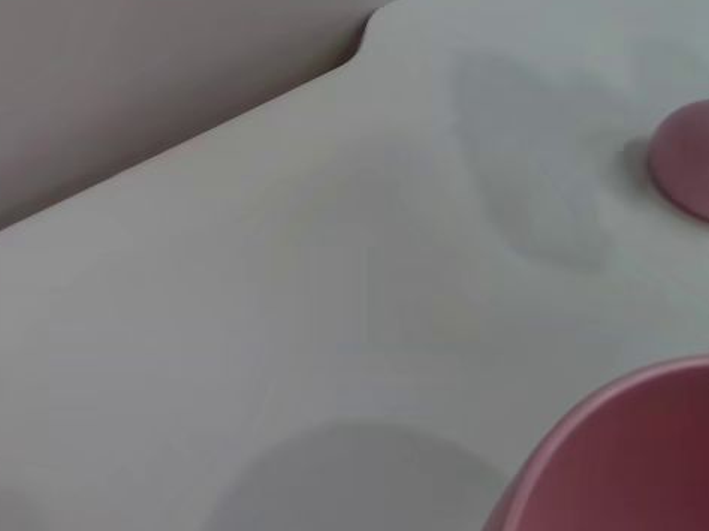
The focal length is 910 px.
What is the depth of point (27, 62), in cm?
35.1
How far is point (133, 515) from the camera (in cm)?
31.0
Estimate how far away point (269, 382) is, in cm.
35.4
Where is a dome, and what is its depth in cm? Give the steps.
Pixel: (690, 157)
Edges: (682, 108), (682, 210)
Span in the image = 210 - 108 = 102 px
Actual span: about 5.1 cm
Depth = focal length * actual span / span in the image = 910 * 5.1 / 102 = 45.5 cm
